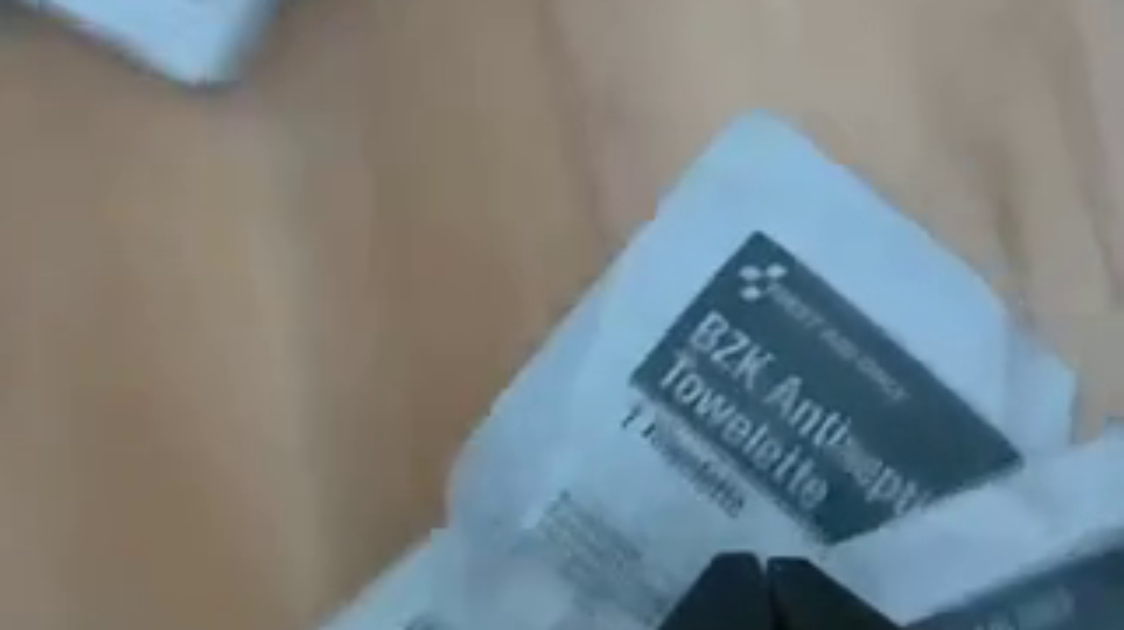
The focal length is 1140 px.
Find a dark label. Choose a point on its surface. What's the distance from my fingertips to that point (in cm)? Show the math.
Where the fingertips would meet: pixel (765, 600), depth: about 10.9 cm
Dark label: pixel (782, 379), depth: about 11.8 cm
Forward = object depth - fingertip depth = 11.8 - 10.9 = 0.9 cm
Right of the fingertips: about 0.3 cm
Down from the fingertips: about -2.1 cm
Total distance = sqrt(forward^2 + right^2 + down^2) = sqrt(0.9^2 + 0.3^2 + (-2.1)^2) = 2.3 cm
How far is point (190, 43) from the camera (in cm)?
12.3
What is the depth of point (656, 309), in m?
0.120
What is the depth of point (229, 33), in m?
0.123
